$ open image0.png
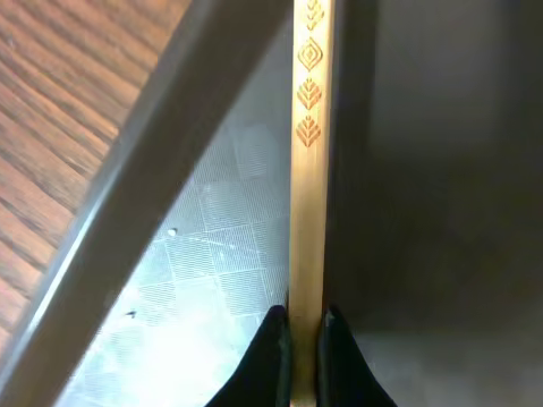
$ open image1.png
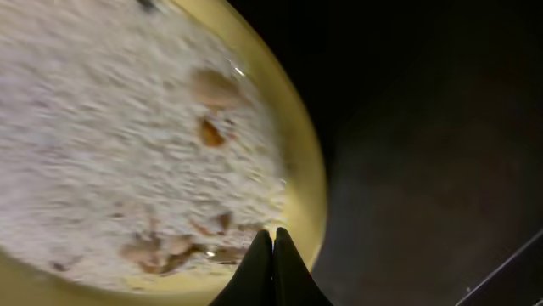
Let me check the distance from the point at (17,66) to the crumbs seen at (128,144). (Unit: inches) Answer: 1.7 inches
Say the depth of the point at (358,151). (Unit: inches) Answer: 4.2 inches
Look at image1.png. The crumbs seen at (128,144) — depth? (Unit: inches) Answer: 4.1 inches
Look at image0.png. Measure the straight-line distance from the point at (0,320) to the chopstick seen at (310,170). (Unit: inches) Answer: 4.5 inches
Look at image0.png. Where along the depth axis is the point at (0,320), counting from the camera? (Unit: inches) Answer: 4.9 inches
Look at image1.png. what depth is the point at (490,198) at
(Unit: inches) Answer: 4.5 inches
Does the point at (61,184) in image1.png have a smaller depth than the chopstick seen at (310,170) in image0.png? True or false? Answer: false
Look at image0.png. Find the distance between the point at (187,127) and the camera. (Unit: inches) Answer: 3.9 inches
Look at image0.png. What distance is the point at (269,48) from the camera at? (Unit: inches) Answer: 3.7 inches
